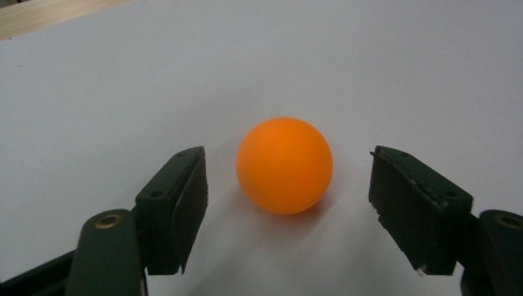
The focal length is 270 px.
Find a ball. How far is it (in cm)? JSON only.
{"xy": [285, 164], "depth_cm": 9.5}
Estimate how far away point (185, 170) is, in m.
0.079
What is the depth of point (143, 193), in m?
0.067
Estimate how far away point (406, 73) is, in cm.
18.3
